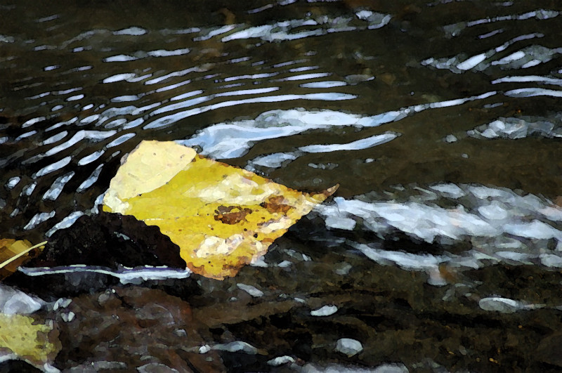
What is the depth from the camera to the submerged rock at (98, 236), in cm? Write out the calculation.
Opposite edges: (30, 263), (185, 265)
Actual size across the view ≈ 5.1 cm
Size in the image = √((185 - 30)² + (265 - 263)²) = 155 px
Focal length ≈ 3630 px
Depth = focal length · actual size / size in the image = 3630 · 5.1 / 155 = 119.4 cm
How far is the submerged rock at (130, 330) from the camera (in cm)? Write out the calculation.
Opposite edges: (55, 361), (223, 362)
Actual size across the view ≈ 5.5 cm
Size in the image = √((223 - 55)² + (362 - 361)²) = 168 px
Depth = focal length · actual size / size in the image = 3630 · 5.5 / 168 = 118.8 cm
